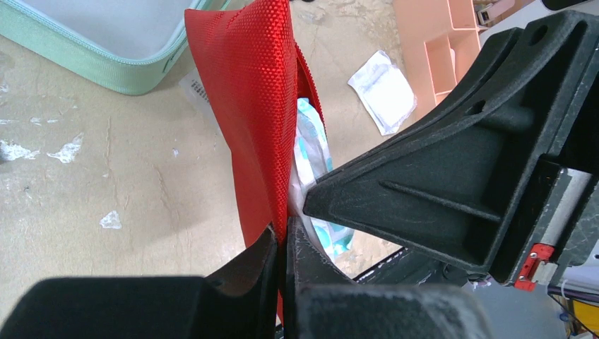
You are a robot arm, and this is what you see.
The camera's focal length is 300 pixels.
**Question:** Does the spot at (139, 219) appear closer to the camera than the spot at (493, 304) in this picture? Reply YES or NO.
**Answer:** YES

**Question:** What distance separates the spot at (503, 32) from the camera?
**Answer:** approx. 13.3 centimetres

**Question:** Under 40 centimetres from the camera, the spot at (111, 32)? Reply YES or NO.
**Answer:** YES

**Question:** Which is at less depth: the spot at (51, 60) or the spot at (309, 54)?
**Answer:** the spot at (51, 60)

**Question:** Along the viewing direction, how far away is the spot at (21, 23)?
**Answer:** approx. 20.2 centimetres

**Question:** How far is the spot at (503, 32) to the spot at (139, 219)?
**Answer:** approx. 30.8 centimetres

